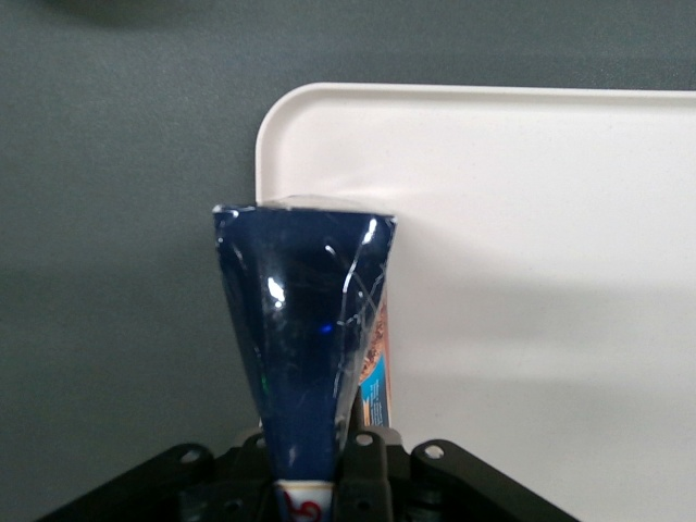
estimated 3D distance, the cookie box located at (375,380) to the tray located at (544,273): 106 mm
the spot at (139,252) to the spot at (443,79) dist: 177 mm
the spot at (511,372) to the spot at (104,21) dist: 271 mm
